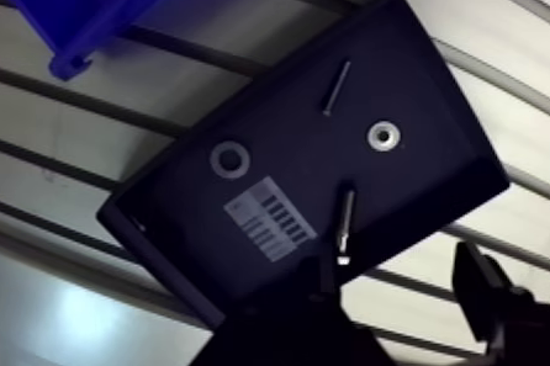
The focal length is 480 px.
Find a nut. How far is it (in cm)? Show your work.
Pixel: (384, 134)
Endpoints: (368, 136), (400, 136)
Span in the image = 400 - 368 = 32 px
True span ≈ 1.8 cm
Distance = focal length * true span / span in the image = 480 * 1.8 / 32 = 27.0 cm
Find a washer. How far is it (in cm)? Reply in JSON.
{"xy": [228, 162], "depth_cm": 27.0}
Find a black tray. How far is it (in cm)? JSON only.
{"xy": [423, 125], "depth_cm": 26.0}
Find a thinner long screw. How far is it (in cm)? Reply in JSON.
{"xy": [337, 86], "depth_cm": 24.5}
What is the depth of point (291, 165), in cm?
27.2
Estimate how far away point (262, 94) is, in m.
0.25
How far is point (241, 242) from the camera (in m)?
0.30
